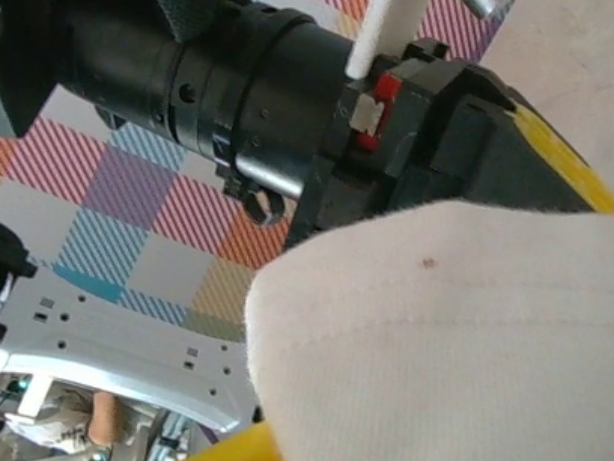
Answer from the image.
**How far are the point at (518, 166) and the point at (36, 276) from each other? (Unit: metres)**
about 0.366 metres

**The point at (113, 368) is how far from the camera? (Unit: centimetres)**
about 42.7 centimetres

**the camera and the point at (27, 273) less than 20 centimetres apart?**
no

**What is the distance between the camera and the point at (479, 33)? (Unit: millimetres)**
about 703 millimetres

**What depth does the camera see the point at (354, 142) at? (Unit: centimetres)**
about 15.1 centimetres

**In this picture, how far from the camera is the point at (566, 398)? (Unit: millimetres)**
about 64 millimetres

